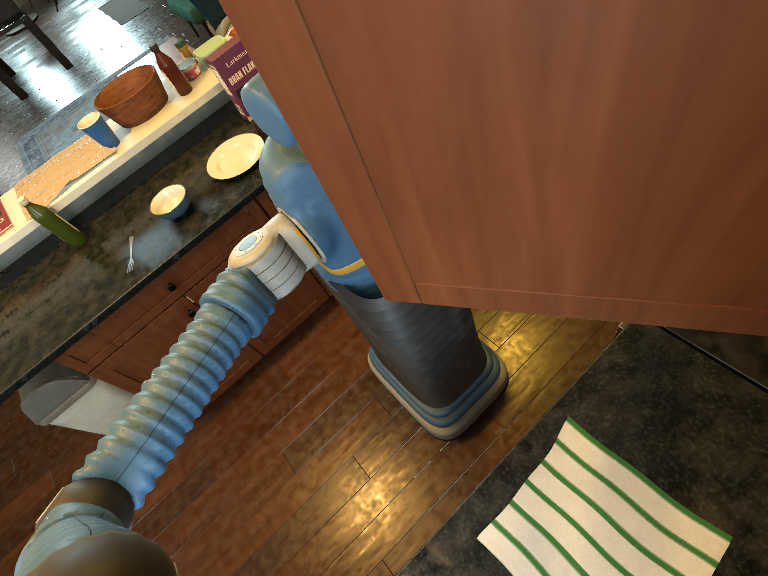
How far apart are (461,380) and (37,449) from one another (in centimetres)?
242.3

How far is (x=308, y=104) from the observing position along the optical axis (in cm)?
32.7

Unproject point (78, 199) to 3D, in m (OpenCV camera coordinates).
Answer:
(-1.279, -0.371, 1.784)

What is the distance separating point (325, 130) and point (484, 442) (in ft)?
5.472

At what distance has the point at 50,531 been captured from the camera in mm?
408

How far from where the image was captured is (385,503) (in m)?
1.739

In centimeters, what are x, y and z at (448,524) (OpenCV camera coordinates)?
(12.7, 46.7, 84.1)

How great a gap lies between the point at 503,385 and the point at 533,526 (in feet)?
3.190

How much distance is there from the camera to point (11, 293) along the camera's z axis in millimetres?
1643

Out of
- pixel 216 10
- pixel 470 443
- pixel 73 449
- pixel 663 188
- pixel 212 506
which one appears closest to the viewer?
pixel 663 188

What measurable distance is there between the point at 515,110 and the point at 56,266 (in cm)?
192.6

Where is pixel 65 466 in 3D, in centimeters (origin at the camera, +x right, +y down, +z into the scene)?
(-169.3, 94.9, 226.5)

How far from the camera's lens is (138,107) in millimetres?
1663

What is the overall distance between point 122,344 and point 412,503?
1283mm

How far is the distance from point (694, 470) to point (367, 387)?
4.621ft

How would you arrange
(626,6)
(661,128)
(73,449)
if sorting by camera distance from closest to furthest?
(626,6) < (661,128) < (73,449)

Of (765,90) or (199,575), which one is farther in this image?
(199,575)

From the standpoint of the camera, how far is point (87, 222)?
175.2cm

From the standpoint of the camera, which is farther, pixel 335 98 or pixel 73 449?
pixel 73 449

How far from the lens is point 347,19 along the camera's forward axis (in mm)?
264

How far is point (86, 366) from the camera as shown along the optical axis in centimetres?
154.8

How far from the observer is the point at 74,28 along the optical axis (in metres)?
6.086

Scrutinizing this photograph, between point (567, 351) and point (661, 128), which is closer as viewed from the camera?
point (661, 128)
